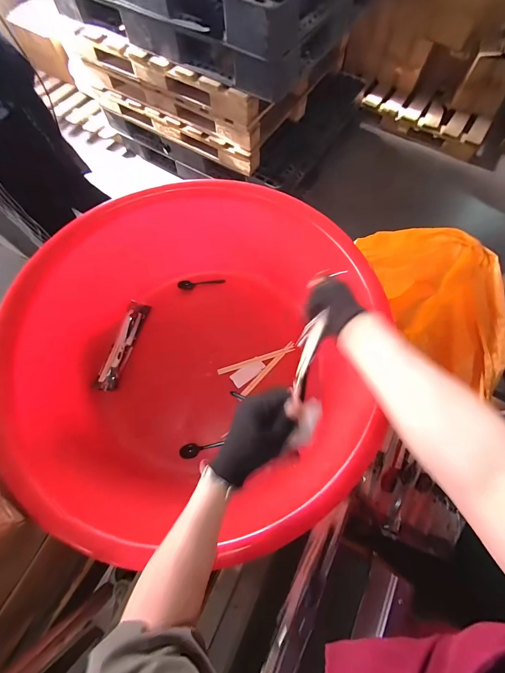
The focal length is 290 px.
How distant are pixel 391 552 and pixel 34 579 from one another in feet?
2.293

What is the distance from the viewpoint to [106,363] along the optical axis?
0.661 m

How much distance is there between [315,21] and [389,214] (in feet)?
4.956

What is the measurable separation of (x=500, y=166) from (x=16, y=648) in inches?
125.08

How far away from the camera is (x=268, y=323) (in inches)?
33.35

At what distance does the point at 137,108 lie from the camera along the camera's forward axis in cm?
161.7

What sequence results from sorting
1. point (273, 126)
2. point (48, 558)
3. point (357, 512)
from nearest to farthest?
1. point (48, 558)
2. point (357, 512)
3. point (273, 126)

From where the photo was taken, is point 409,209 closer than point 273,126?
No

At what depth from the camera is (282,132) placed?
1619mm

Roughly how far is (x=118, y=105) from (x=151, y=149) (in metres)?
0.270

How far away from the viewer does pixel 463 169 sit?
74.35 inches

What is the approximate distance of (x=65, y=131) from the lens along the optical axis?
2086 mm

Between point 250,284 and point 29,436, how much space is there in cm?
60.4

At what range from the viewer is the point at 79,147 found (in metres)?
2.049

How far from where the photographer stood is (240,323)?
837 millimetres

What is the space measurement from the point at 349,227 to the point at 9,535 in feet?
9.185

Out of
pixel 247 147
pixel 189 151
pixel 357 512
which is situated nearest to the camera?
pixel 357 512

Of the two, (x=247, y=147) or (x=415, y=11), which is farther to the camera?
(x=415, y=11)

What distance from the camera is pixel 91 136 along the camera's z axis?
2.029 meters

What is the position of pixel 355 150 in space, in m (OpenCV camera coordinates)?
(0.809, -1.464, 2.245)

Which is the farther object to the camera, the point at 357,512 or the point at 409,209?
the point at 409,209

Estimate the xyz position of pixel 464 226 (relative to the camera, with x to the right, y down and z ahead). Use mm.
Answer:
(1558, -810, 2098)

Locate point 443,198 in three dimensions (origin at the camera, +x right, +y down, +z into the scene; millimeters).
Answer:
(1369, -993, 2045)
